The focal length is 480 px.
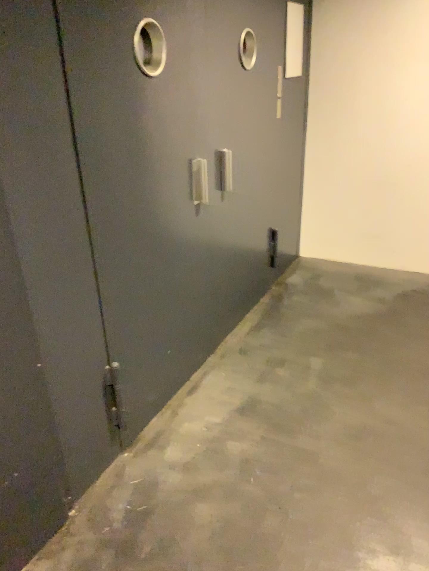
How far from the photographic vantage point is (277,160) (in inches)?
127

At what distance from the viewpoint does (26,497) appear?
155cm

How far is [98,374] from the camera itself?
6.01 feet

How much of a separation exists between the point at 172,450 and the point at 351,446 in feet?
2.48

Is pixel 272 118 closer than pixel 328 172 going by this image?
Yes

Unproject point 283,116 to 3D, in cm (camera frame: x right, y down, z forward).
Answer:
(48, -111, 324)

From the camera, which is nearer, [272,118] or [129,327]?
[129,327]

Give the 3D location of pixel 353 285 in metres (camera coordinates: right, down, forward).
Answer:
(1.00, 0.05, 3.43)

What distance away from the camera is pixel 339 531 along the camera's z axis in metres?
1.66

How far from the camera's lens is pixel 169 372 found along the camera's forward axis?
7.71ft

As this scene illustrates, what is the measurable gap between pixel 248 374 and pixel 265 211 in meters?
1.19

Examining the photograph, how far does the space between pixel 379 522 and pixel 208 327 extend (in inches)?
51.4

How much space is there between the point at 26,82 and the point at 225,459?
5.09 ft

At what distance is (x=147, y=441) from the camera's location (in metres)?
2.07

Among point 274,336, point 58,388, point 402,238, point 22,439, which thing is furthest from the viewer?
point 402,238

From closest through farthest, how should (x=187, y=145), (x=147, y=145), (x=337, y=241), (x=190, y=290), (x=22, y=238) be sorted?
(x=22, y=238)
(x=147, y=145)
(x=187, y=145)
(x=190, y=290)
(x=337, y=241)

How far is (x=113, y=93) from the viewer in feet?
5.32

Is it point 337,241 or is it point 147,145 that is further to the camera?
point 337,241

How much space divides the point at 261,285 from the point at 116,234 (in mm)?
1742

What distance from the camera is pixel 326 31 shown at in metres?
3.24

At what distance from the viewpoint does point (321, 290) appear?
338 centimetres

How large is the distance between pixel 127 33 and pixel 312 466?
5.79 feet

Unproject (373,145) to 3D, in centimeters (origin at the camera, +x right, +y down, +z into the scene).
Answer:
(114, -96, 339)
